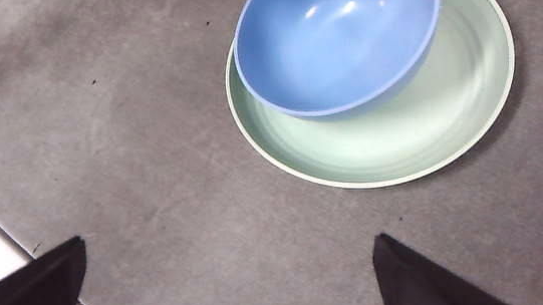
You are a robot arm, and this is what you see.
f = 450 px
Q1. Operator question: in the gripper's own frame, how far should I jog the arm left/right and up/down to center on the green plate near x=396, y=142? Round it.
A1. 12 centimetres right / 4 centimetres down

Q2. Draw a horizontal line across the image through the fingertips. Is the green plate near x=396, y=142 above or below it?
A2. above

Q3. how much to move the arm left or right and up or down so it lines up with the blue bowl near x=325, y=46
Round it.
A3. 7 centimetres right / 1 centimetre up

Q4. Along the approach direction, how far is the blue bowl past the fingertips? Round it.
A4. 25 centimetres

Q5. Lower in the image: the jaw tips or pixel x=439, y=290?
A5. pixel x=439, y=290

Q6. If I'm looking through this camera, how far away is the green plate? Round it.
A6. 32 centimetres

